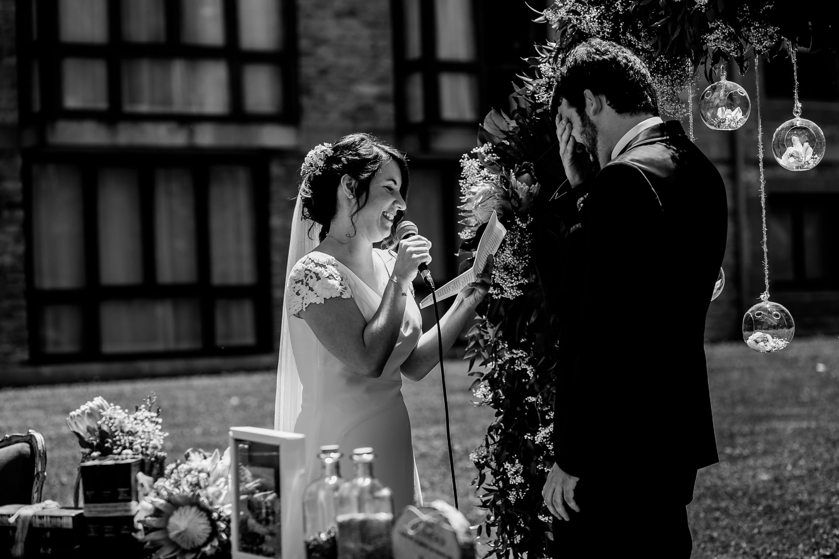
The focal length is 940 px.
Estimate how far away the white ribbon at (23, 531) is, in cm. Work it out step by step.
Edge pixels: (55, 501), (14, 558)
True span: about 25.8 cm
Apparent span = sqrt((55 - 14)^2 + (558 - 501)^2) = 70 px
Distance from the camera = focal length * true span / apparent span = 940 * 25.8 / 70 = 346.5 cm
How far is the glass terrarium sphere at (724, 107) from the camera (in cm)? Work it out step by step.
Edge pixels: (698, 104), (750, 104)
True span: about 19.6 cm
Apparent span = 750 - 698 = 52 px
Distance from the camera = focal length * true span / apparent span = 940 * 19.6 / 52 = 354.3 cm
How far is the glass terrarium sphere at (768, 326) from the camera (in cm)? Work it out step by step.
Edge pixels: (742, 326), (794, 326)
True span: about 19.7 cm
Apparent span = 794 - 742 = 52 px
Distance from the camera = focal length * true span / apparent span = 940 * 19.7 / 52 = 356.1 cm
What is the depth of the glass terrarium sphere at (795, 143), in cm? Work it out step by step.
Edge pixels: (771, 143), (825, 143)
True span: about 20.5 cm
Apparent span = 825 - 771 = 54 px
Distance from the camera = focal length * true span / apparent span = 940 * 20.5 / 54 = 356.9 cm
